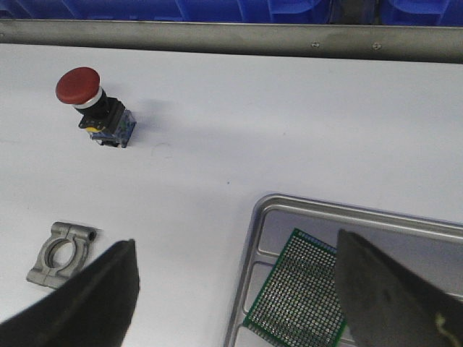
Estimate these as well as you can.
### need to line the fingers up with the silver tray near (427,245), which way, left or right?
right

### After a 30cm push forward along its pointing axis, is the end effector still shy of the silver tray near (427,245)? Reply YES or NO.
NO.

